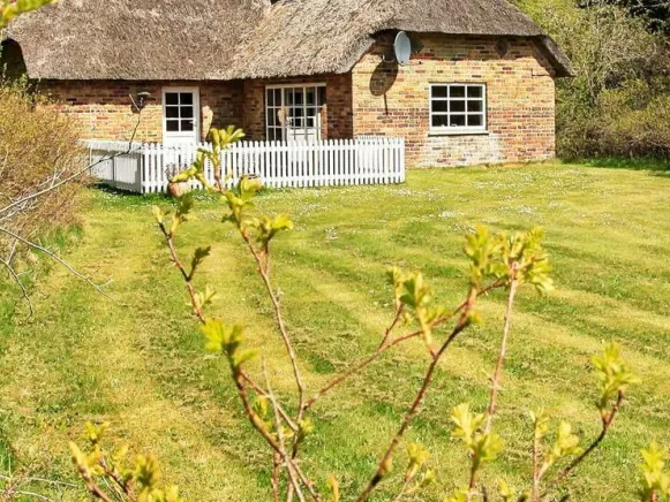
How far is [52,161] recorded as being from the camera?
12.0 metres

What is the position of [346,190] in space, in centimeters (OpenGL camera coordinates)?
(23, 106, -1866)

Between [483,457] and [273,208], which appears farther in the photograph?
[273,208]

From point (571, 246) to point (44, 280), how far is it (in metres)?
5.43

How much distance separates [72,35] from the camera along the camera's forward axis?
25.1 meters

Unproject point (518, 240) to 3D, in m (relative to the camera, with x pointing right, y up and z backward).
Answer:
(0.30, 0.02, -1.76)

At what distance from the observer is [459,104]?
23.9 meters

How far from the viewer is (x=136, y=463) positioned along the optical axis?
1.72m

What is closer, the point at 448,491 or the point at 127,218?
the point at 448,491

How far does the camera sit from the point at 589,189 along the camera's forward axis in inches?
690

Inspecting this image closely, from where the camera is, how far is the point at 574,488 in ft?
17.2

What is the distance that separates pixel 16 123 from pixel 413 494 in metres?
7.17

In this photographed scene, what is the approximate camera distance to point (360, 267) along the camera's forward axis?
11.1 metres

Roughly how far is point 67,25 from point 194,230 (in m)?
13.2

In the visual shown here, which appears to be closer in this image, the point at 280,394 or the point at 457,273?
the point at 280,394

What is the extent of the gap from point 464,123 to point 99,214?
411 inches

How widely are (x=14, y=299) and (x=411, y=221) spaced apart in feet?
18.9

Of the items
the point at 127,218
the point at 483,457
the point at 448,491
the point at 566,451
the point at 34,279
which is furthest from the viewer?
the point at 127,218

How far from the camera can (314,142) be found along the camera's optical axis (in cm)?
2252

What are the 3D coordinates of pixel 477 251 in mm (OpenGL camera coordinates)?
(225, 0, -1662)

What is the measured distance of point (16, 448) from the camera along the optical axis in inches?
239

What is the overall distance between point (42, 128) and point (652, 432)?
8.11m

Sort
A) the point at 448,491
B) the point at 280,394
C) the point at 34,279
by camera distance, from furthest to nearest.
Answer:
the point at 34,279, the point at 280,394, the point at 448,491
